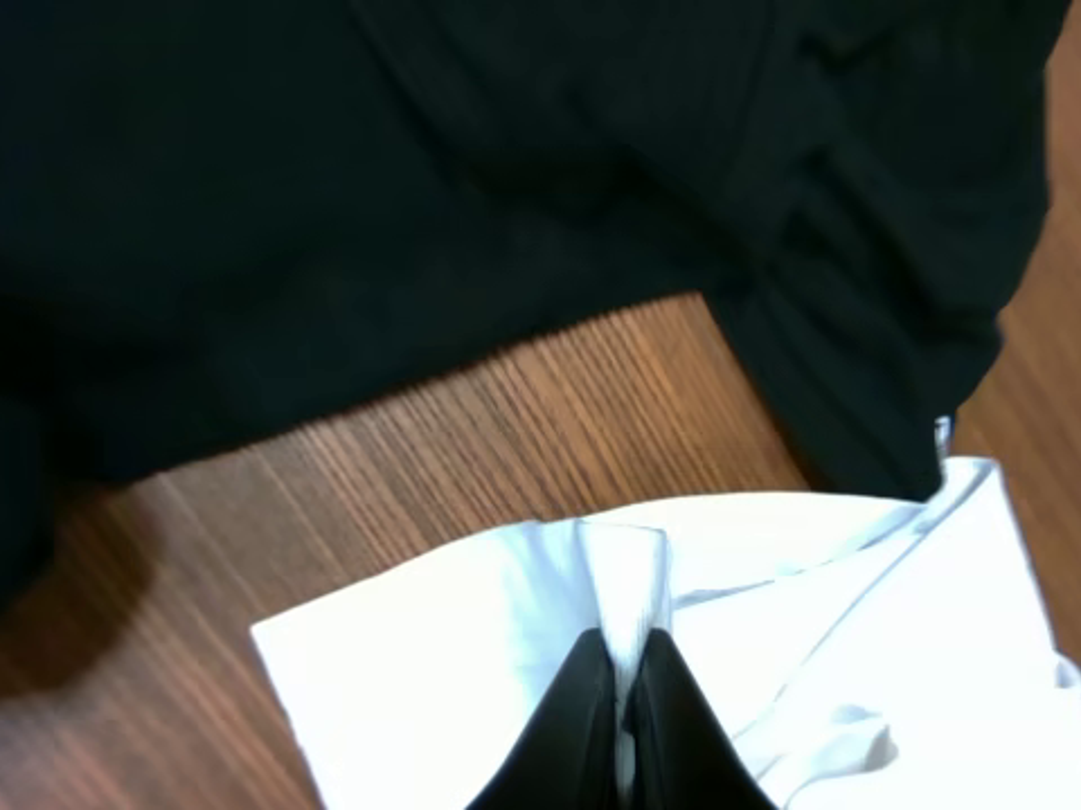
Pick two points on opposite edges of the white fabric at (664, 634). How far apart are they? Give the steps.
Physical size ≈ 18.6 cm
Opposite edges: (255, 634), (1050, 634)
Size in the image = 1050 - 255 = 795 px
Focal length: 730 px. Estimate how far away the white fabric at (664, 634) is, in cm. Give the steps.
Depth = focal length × physical size / size in the image = 730 × 18.6 / 795 = 17.1 cm
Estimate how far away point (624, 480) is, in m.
0.175
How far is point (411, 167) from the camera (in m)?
0.156
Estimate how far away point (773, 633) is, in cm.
17.0
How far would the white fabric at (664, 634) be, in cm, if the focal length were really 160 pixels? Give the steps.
Depth = focal length × physical size / size in the image = 160 × 18.6 / 795 = 3.7 cm
